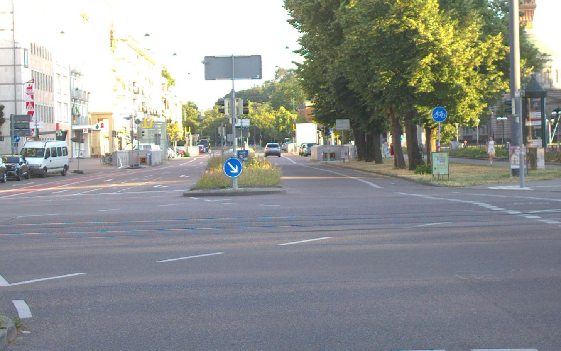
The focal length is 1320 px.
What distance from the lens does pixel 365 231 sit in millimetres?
22281

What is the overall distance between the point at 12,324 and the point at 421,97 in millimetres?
50815

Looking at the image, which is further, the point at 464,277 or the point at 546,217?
the point at 546,217

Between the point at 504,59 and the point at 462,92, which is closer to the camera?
the point at 462,92

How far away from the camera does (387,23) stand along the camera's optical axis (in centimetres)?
5973

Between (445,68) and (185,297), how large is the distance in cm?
4816

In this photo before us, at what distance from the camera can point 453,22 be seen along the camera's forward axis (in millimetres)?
60363

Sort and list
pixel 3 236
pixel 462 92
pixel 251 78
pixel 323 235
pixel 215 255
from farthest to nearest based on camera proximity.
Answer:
pixel 462 92, pixel 251 78, pixel 3 236, pixel 323 235, pixel 215 255

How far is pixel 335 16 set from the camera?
74.3 metres

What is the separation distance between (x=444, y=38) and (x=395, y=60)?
3513 mm

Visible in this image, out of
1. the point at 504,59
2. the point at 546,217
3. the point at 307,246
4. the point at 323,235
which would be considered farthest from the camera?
the point at 504,59

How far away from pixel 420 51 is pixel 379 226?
3645 centimetres

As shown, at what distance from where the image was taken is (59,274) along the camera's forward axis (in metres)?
16.2

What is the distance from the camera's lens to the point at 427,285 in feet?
48.6

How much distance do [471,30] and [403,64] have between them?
3729 millimetres

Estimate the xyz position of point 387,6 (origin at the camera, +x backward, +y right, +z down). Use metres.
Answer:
(-60.15, 4.85, -7.63)

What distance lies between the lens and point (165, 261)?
17.7 metres

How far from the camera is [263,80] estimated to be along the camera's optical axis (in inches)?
1817

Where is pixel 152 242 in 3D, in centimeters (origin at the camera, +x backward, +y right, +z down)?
(-2049, -198, 104)

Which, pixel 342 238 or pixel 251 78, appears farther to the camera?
pixel 251 78

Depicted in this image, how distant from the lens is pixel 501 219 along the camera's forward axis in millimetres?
24293

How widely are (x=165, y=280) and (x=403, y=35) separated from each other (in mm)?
46032

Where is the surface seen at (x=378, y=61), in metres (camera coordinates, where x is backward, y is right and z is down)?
(-63.96, 4.73, -5.49)
